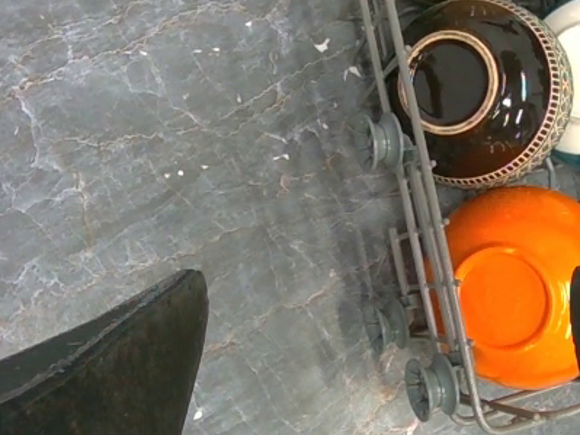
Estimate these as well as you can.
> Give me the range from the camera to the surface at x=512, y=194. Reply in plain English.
Close to 13.0 inches.
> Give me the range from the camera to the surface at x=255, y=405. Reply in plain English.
Close to 14.0 inches.
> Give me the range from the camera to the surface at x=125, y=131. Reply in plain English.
Close to 14.4 inches.
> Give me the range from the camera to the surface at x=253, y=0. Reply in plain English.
Close to 15.3 inches.
